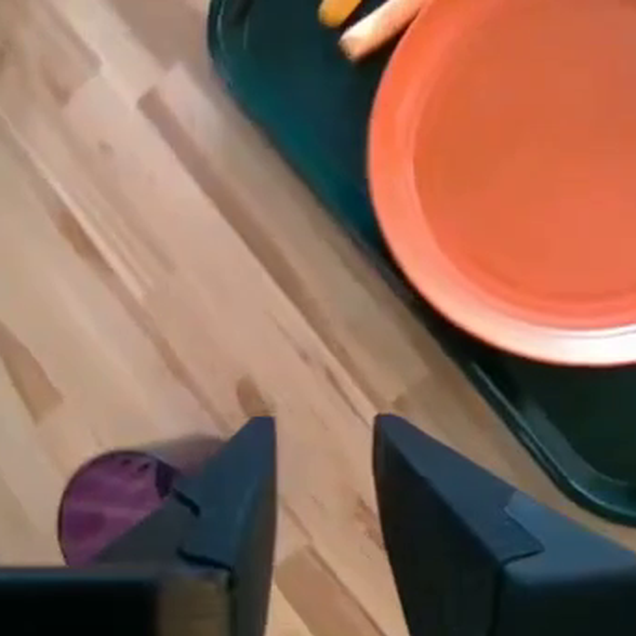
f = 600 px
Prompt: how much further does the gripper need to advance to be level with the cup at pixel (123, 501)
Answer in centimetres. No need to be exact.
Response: 17

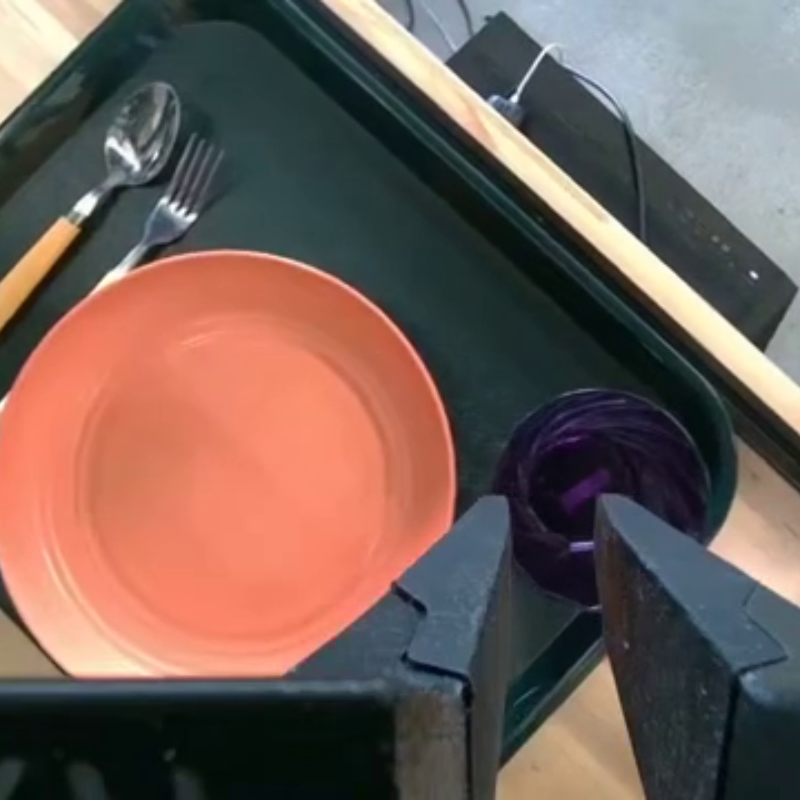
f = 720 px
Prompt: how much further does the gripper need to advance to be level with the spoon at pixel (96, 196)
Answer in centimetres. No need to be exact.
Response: 34

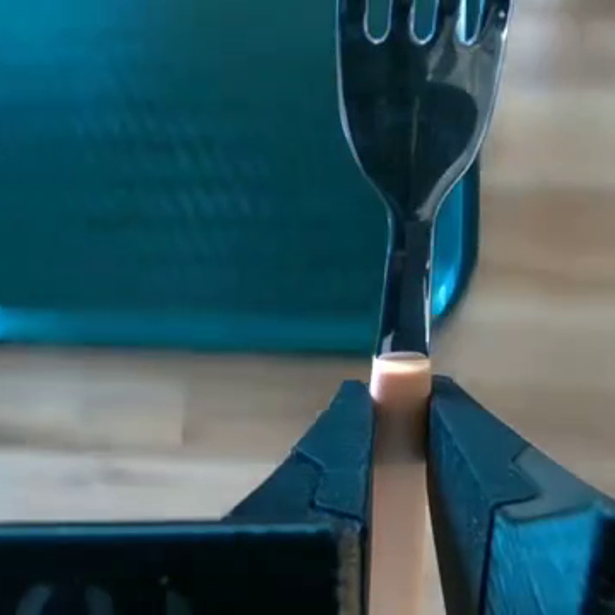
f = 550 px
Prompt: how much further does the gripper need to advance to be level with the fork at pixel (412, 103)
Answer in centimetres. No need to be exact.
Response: 1

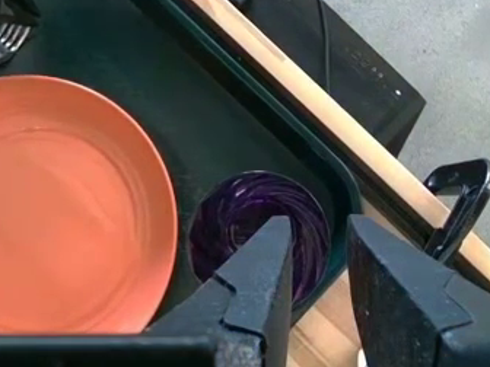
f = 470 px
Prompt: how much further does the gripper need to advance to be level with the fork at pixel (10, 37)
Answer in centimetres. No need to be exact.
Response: 33

